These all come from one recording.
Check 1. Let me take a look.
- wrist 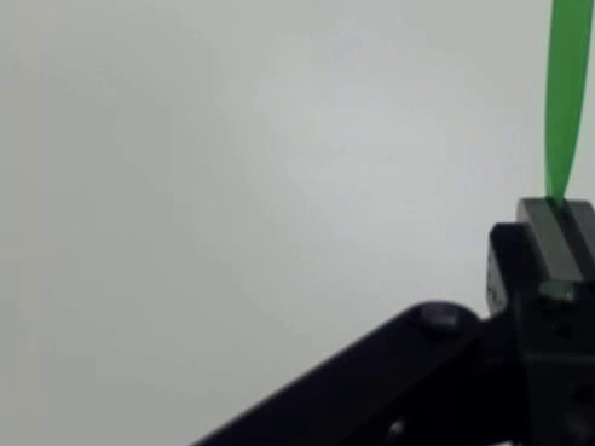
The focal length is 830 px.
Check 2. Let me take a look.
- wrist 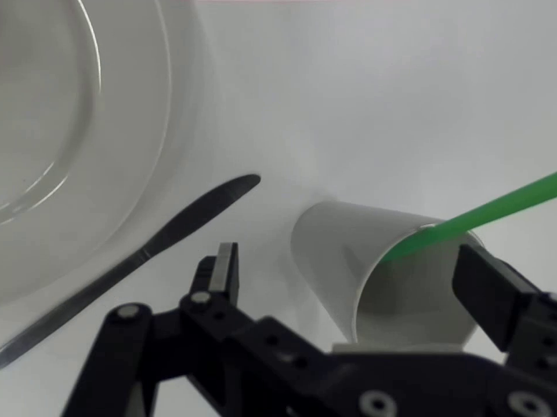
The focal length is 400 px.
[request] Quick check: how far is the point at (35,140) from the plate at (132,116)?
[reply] ~5.3 centimeters
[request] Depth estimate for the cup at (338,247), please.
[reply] The depth is 22.2 centimeters.
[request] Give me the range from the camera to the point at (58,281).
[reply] Around 24.0 centimeters.
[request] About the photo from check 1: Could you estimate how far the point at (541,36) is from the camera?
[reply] The camera is 46.4 centimeters from the point at (541,36).
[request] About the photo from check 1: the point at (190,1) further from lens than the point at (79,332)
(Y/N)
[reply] Y.
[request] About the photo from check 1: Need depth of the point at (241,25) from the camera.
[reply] 39.8 centimeters from the camera.
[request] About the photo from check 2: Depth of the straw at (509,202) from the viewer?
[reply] About 14.8 centimeters.
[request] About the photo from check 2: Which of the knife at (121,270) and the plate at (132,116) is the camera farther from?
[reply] the knife
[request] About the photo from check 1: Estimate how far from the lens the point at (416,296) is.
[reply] About 37.2 centimeters from the camera.
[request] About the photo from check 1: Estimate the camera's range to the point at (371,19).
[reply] Looks like 42.7 centimeters.
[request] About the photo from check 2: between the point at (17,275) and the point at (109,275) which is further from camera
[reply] That would be the point at (109,275).
